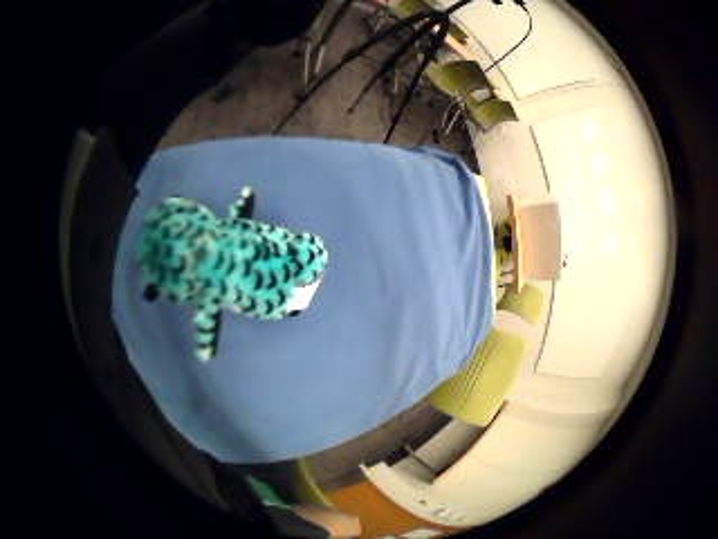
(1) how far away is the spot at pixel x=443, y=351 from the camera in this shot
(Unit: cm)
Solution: around 27.8cm
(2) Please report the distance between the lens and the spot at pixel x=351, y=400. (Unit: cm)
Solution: around 18.3cm
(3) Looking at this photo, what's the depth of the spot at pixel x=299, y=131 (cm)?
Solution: around 82.2cm
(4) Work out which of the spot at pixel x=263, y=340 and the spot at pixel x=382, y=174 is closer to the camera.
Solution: the spot at pixel x=263, y=340
